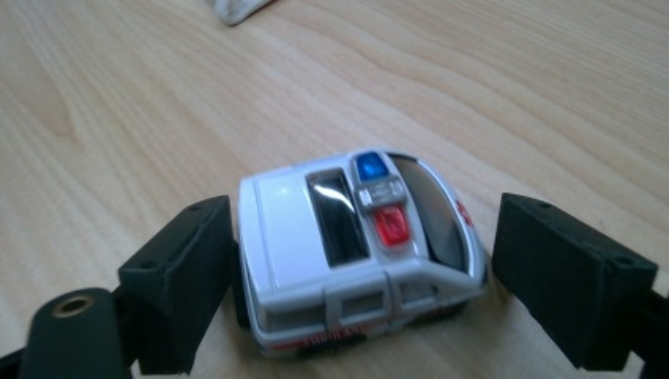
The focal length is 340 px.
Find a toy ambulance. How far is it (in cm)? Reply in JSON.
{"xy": [358, 250], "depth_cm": 8.0}
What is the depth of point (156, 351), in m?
0.061
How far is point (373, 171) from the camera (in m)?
0.089
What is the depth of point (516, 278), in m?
0.080
